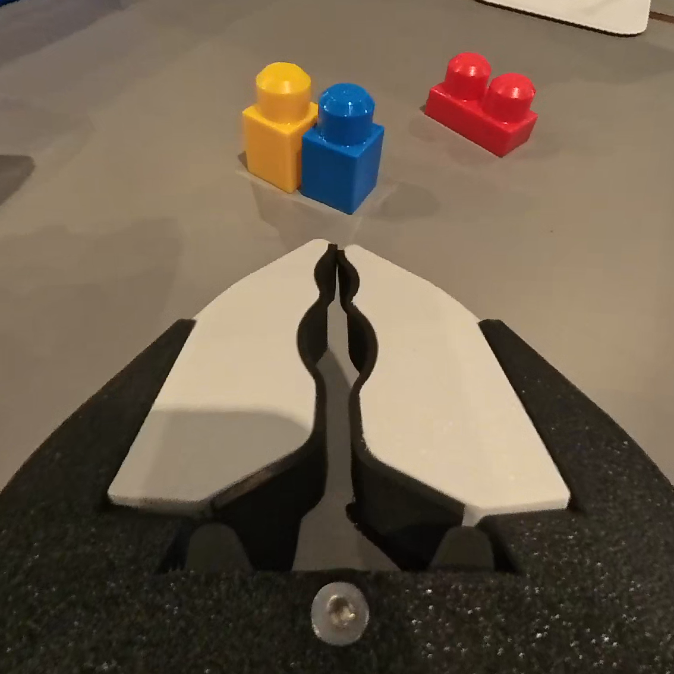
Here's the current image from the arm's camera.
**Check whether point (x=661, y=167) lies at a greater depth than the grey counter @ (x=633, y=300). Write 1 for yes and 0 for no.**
1

